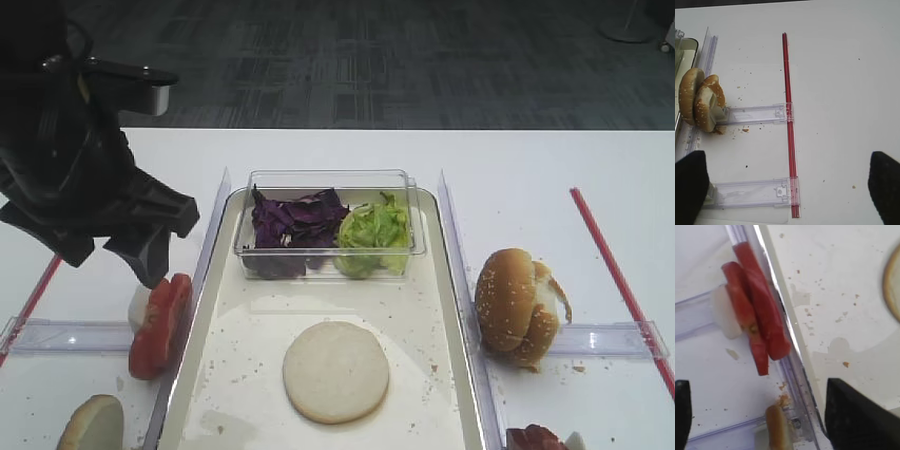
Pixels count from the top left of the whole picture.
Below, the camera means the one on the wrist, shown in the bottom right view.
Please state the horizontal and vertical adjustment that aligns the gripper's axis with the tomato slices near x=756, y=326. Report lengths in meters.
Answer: left by 0.000m; up by 0.005m
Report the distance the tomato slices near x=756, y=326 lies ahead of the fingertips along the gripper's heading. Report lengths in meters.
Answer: about 0.084m
